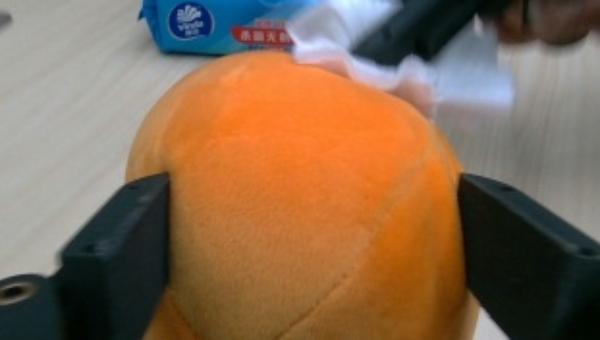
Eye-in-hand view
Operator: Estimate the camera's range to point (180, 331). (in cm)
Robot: 7.9cm.
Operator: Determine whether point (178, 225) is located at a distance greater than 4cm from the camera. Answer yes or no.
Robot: Yes.
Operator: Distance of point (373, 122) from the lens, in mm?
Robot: 89mm.
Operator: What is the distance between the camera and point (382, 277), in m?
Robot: 0.076m.
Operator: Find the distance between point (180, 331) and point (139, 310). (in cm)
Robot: 1.3cm.
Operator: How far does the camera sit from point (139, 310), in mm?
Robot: 70mm.
